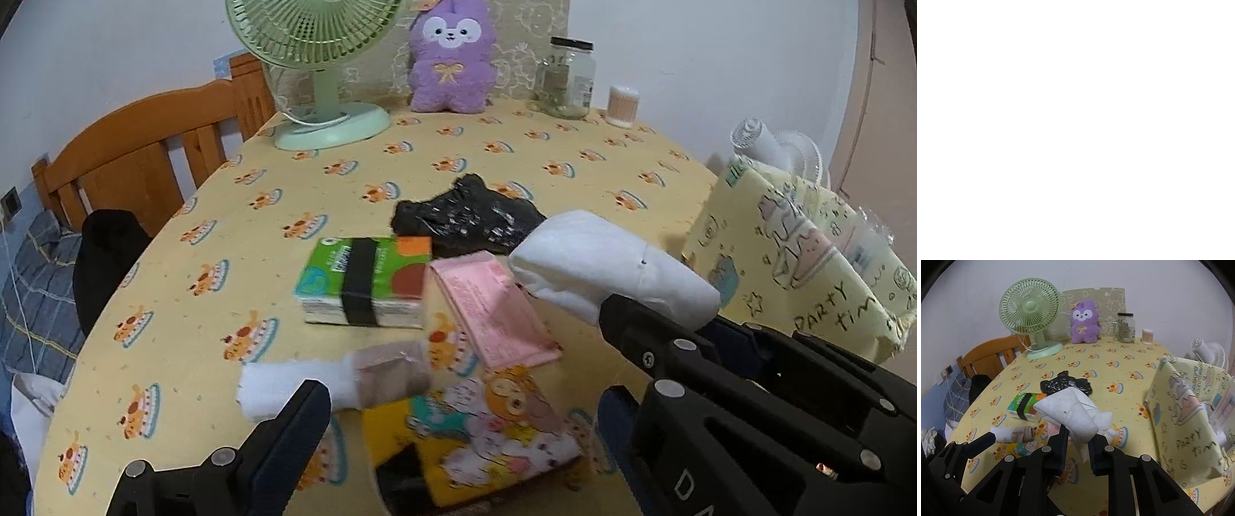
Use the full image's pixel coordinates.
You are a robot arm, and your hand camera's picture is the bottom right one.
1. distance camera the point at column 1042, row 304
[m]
0.306m
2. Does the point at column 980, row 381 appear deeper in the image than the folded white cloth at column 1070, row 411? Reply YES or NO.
YES
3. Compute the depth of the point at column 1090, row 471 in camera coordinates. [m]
0.128m
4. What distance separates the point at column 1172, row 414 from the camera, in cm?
9.8cm
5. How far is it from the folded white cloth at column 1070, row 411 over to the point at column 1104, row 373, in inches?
8.5in
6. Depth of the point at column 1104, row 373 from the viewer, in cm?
29.7cm
